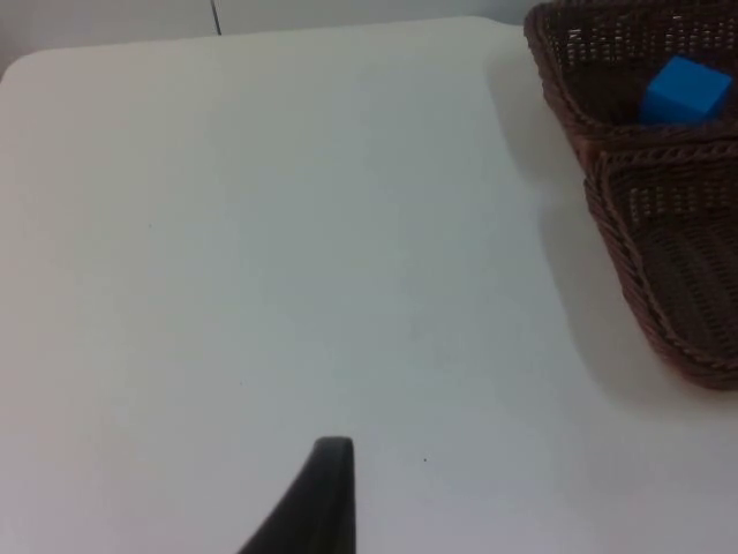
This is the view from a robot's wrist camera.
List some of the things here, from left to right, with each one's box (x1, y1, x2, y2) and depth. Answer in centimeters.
- brown wicker basket: [525, 0, 738, 170]; 64.6 cm
- brown wicker basket: [586, 142, 738, 389]; 52.6 cm
- blue cube: [640, 57, 732, 125]; 54.2 cm

